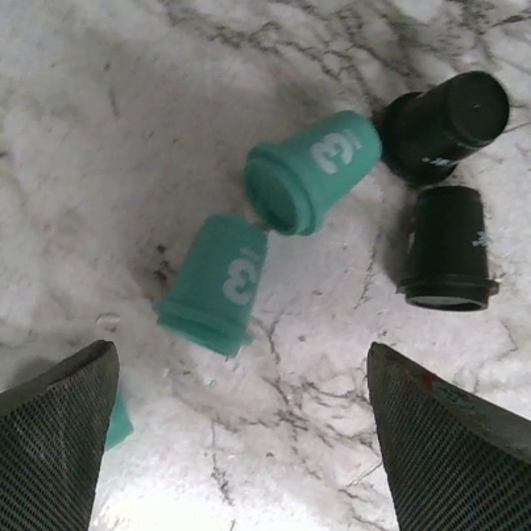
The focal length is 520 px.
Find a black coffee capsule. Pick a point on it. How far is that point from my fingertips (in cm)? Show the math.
Where the fingertips would meet: pixel (224, 352), depth ≈ 15.0 cm
Black coffee capsule: pixel (447, 278), depth ≈ 17.9 cm
Ahead = object depth - fingertip depth = 17.9 - 15.0 = 2.9 cm
Right of the fingertips ≈ 7.6 cm
Down from the fingertips ≈ -2.2 cm
Distance = √(ahead² + right² + down²) = √(2.9² + 7.6² + (-2.2)²) = 8.4 cm
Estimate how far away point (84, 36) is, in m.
0.183
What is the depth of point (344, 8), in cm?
20.0
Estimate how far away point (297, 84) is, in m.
0.198
